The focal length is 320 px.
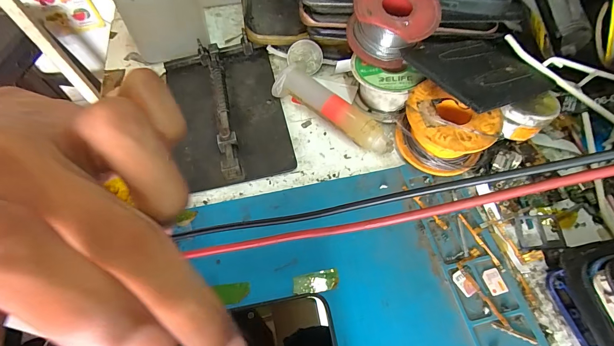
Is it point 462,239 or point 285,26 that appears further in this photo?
point 285,26

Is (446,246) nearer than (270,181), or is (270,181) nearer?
(446,246)

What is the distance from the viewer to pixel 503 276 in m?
0.167

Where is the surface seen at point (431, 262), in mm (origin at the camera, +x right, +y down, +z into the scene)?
(67, 48, 174)

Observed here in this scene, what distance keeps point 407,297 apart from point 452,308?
22mm

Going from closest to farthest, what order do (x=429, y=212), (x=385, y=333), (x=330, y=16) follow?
(x=429, y=212) < (x=385, y=333) < (x=330, y=16)

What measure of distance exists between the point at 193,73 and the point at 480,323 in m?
0.245

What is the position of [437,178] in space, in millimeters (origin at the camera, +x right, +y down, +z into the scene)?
(80, 3, 197)

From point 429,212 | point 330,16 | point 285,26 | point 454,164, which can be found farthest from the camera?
point 285,26

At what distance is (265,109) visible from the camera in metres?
0.227

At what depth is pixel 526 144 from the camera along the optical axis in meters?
0.205

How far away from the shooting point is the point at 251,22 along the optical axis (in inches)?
9.25

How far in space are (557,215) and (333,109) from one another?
14.5cm

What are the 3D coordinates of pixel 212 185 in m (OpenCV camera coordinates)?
(-0.058, 0.008, 0.199)

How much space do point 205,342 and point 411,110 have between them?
155 millimetres

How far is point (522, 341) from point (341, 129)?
0.146 meters

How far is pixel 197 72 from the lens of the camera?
0.812 feet

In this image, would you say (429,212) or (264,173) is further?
(264,173)

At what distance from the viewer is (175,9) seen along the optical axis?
0.223 metres

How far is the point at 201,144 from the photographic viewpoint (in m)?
0.213

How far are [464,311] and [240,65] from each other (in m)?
0.220

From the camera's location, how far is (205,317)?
0.085 meters

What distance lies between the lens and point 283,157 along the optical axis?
20.5 cm
